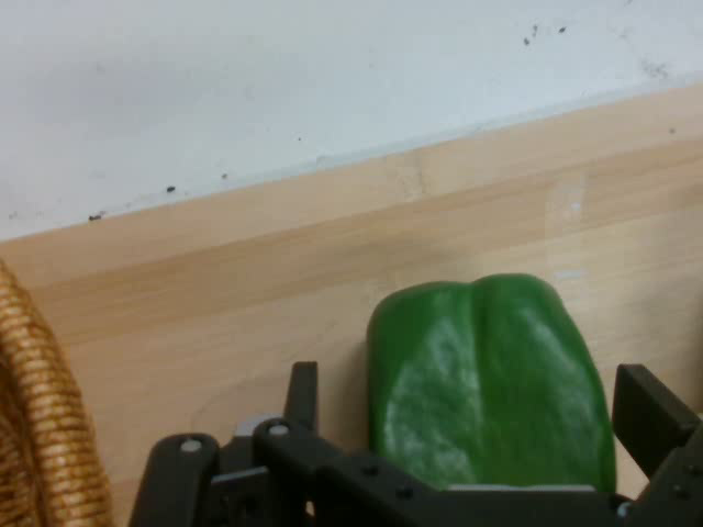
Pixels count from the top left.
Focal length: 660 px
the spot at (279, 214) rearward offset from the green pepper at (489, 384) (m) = 0.074
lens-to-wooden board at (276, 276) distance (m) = 0.237
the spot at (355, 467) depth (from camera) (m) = 0.112
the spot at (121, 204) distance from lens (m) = 0.248
